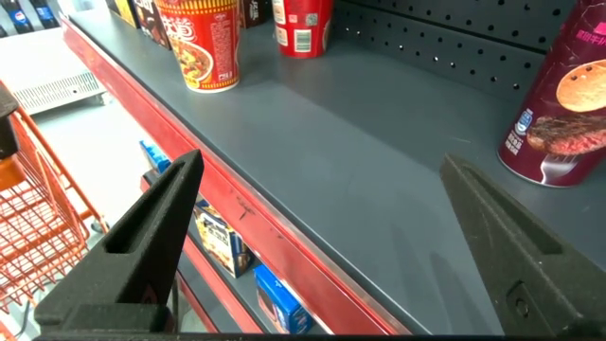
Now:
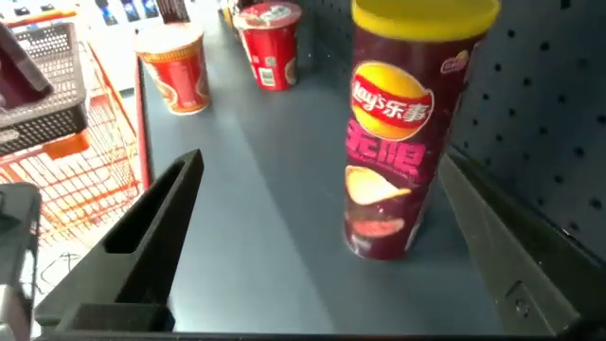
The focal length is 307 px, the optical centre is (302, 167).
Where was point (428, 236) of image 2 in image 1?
hidden
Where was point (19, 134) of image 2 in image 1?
out of view
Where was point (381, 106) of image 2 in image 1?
out of view
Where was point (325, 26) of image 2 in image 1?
out of view
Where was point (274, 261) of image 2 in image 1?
hidden
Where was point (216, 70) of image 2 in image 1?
hidden
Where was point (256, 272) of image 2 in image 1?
hidden
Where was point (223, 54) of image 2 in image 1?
hidden
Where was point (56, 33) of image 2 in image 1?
out of view
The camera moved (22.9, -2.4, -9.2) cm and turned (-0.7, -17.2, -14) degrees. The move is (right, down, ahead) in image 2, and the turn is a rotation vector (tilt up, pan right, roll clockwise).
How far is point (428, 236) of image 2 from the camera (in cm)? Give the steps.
Same point in image 1: hidden, so can't triangulate
Depth by eye ≈ 30.3 cm
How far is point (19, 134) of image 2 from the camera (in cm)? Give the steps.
Same point in image 1: out of view, so can't triangulate
Depth by eye ≈ 62.9 cm
